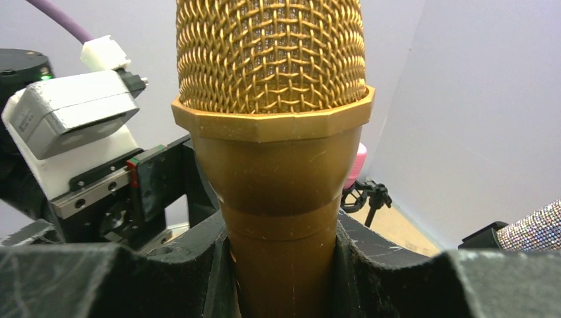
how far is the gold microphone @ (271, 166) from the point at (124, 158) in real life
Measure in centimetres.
16.0 cm.
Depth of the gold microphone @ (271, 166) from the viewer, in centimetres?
6.2 cm.
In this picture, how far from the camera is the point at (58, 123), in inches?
4.9 in.
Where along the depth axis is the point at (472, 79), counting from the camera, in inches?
23.2 in.
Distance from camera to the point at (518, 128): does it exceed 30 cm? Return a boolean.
True
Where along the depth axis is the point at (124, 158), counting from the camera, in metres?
0.185 m.
